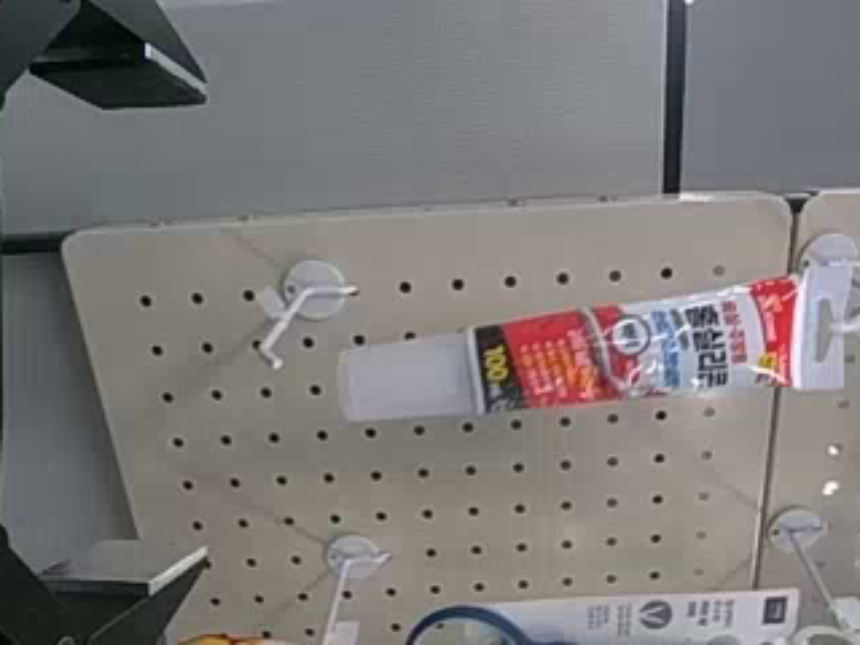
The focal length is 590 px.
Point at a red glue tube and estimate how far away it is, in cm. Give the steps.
Position in the image: (724, 339)
Opposite edges: (340, 363), (828, 327)
Apparent size = √((828 − 340)² + (363 − 327)²) = 489 px
Real size ≈ 19.6 cm
Distance = focal length × real size ÷ apparent size = 590 × 19.6 ÷ 489 = 23.6 cm
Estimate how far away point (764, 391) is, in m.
0.346
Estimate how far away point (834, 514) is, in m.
0.373
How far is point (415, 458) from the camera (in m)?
0.352
